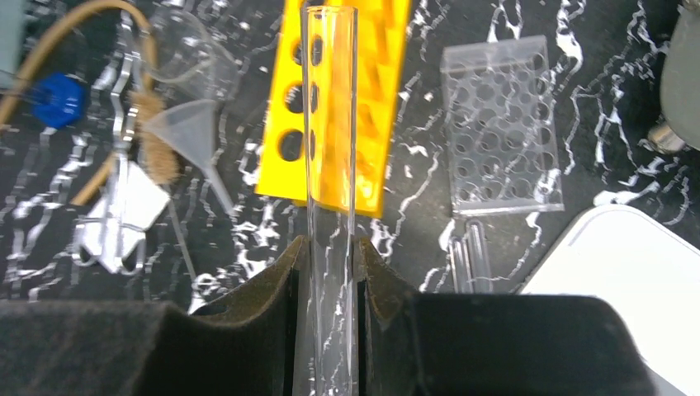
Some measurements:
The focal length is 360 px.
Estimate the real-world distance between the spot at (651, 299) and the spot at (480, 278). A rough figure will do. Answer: 5 inches or so.
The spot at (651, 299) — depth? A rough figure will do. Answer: Somewhere near 10 inches.
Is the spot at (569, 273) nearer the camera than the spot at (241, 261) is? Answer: yes
